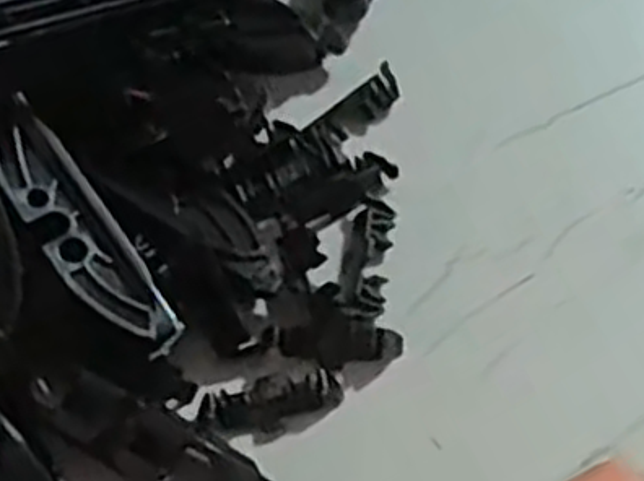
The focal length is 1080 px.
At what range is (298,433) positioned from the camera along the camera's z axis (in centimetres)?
27.3

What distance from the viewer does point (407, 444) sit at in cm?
27.0

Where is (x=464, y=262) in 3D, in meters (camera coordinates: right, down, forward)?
(0.038, 0.006, 0.288)

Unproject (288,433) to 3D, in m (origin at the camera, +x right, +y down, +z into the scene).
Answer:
(-0.008, 0.048, 0.273)

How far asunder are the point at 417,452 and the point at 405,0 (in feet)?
0.44

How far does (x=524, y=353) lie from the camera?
0.28m

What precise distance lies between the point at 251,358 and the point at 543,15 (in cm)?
13.3

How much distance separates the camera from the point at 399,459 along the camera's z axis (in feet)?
0.88

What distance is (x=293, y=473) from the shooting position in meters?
0.27

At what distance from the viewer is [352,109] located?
30.6 centimetres

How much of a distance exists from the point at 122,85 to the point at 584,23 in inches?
5.28

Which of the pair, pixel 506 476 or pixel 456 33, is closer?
pixel 506 476

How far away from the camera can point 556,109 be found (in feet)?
0.99

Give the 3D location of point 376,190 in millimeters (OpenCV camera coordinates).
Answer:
(15, -13, 295)

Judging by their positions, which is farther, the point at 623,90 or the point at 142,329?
the point at 623,90

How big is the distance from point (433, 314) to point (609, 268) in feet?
0.16

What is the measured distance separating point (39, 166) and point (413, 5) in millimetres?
118

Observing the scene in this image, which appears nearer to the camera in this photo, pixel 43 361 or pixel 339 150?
pixel 43 361

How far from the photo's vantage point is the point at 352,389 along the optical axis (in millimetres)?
277

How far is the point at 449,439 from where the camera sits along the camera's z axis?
269 millimetres

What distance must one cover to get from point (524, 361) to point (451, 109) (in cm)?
7.6
